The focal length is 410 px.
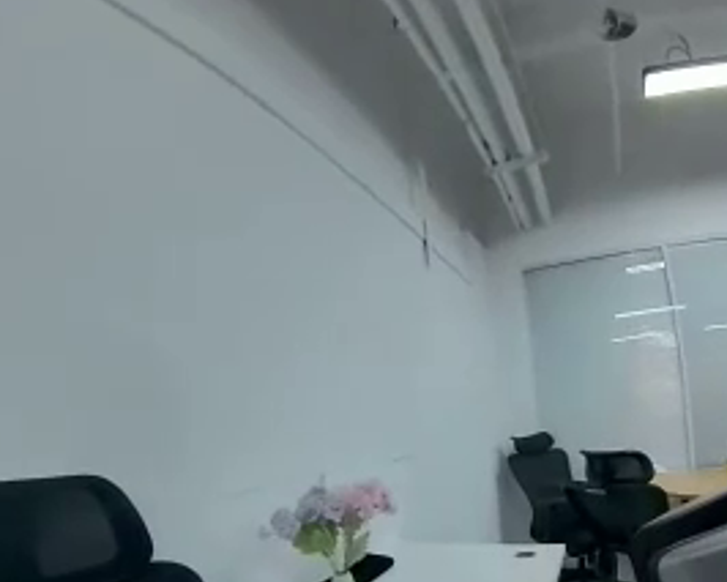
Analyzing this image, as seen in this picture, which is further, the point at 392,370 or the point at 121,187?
the point at 392,370

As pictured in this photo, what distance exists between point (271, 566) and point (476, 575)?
0.543 metres

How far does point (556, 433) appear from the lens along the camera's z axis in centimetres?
271.2

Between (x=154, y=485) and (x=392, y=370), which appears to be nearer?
(x=154, y=485)

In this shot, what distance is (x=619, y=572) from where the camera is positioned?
130.0cm

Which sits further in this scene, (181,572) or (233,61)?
(233,61)

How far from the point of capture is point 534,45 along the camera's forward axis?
8.452 ft

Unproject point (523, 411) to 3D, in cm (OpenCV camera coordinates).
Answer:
(119.8, 86.2, 284.4)

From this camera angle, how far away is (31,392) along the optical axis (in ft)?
1.774

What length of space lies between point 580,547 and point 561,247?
2.212 m

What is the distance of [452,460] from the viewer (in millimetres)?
1859

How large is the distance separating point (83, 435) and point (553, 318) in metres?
3.044

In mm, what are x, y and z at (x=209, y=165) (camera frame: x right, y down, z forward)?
(-369, -312, 1012)

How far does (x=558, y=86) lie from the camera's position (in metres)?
2.963

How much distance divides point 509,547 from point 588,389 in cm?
201.2

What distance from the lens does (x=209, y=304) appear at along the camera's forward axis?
0.902 metres

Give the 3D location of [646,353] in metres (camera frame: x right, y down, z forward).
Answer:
(2.009, 0.350, 2.546)

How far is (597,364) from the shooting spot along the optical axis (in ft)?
8.870

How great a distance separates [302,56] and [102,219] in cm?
111.6

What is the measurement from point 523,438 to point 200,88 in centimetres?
271.4

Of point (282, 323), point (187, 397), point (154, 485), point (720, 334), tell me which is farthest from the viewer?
point (720, 334)

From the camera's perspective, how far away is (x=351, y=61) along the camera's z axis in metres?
1.938

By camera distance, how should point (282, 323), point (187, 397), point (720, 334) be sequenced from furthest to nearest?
1. point (720, 334)
2. point (282, 323)
3. point (187, 397)
